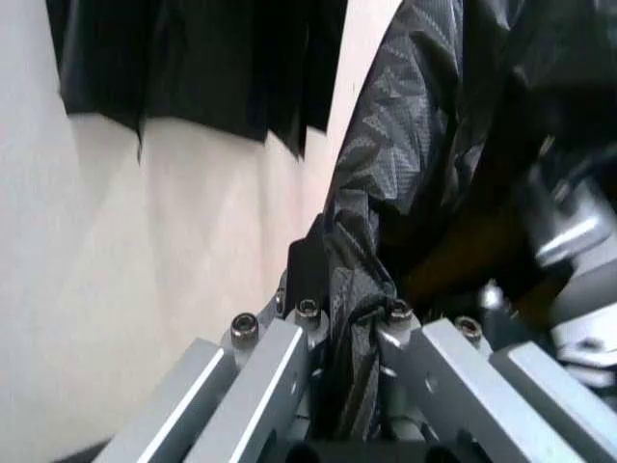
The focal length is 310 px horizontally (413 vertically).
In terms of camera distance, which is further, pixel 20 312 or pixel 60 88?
pixel 20 312

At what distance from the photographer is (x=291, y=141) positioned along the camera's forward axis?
13.05 inches

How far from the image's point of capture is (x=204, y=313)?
462 mm

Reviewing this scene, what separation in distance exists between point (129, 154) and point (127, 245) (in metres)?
0.085

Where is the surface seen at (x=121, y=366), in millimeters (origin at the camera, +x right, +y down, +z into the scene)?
(-249, 135, 422)

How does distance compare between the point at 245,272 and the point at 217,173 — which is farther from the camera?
the point at 245,272

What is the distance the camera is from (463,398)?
6.7 cm

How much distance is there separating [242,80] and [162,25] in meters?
0.089

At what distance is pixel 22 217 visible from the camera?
31.4cm

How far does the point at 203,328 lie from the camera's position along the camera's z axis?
470mm

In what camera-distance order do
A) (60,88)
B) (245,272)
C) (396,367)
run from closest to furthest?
(396,367), (60,88), (245,272)

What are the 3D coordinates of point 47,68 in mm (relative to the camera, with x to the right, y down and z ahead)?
(-237, -114, 286)

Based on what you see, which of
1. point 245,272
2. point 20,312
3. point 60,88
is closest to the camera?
point 60,88

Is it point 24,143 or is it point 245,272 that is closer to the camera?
point 24,143

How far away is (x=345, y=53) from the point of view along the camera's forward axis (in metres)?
0.431

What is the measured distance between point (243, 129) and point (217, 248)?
0.431 feet

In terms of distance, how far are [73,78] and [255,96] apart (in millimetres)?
176

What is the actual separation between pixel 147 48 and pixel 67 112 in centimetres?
8.5

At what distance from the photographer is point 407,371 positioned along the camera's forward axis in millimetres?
87

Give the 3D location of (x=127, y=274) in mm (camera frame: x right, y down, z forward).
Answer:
(-221, 38, 387)

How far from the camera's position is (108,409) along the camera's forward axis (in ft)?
1.420

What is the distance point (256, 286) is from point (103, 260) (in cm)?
20.9

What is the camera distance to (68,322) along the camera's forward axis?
370mm
